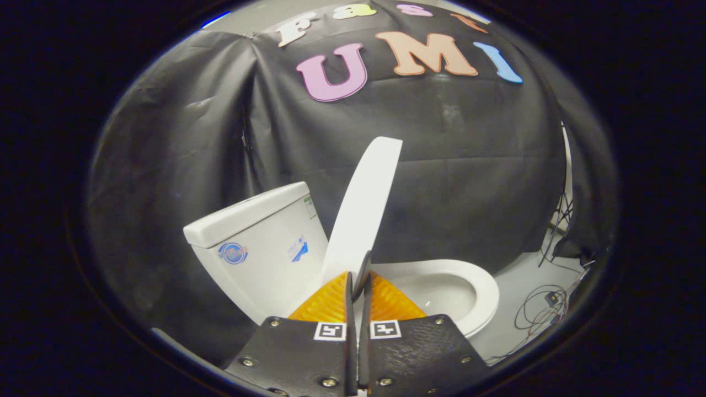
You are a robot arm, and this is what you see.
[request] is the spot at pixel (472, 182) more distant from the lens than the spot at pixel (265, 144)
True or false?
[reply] False
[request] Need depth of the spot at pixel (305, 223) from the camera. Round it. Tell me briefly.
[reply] The spot at pixel (305, 223) sits about 45 cm away.
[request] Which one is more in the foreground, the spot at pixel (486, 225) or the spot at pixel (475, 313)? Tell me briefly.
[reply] Should be the spot at pixel (475, 313).
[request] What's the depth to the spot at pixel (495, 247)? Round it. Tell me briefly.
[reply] 62 cm.
